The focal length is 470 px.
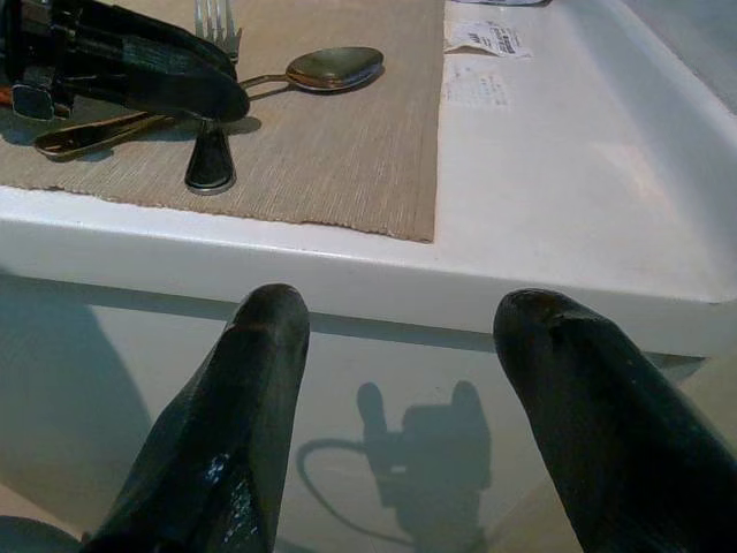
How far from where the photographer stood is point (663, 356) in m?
0.20

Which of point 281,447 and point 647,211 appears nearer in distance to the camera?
point 281,447

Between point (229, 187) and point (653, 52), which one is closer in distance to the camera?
point (229, 187)

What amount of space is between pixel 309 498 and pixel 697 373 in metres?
0.31

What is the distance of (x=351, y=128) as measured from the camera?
24.4 cm

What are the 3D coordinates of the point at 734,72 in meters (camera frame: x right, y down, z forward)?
(0.166, -0.090, 0.210)

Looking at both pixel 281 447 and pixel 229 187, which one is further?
pixel 229 187

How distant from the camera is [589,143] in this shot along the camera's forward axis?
0.25 m

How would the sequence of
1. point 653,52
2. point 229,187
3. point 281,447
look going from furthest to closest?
point 653,52 → point 229,187 → point 281,447

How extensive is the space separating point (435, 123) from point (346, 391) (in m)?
0.16

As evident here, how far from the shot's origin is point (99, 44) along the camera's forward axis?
17.9cm

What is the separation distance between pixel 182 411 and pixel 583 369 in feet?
0.19

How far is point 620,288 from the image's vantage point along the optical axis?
0.583ft

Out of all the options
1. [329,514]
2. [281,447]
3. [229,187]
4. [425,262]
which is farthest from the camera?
[329,514]

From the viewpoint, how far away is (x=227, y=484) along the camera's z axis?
55 mm

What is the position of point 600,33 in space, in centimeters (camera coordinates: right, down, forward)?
(16.7, -17.0, 33.1)

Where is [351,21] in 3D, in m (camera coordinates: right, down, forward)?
(-0.012, -0.195, 0.361)

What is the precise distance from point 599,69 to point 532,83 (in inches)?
2.18

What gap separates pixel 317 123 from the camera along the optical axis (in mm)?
246

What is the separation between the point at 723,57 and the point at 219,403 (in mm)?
270

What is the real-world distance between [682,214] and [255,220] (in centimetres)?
18.7

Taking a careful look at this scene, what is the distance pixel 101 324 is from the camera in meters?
0.24

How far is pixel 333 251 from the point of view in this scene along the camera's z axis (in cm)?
18.2
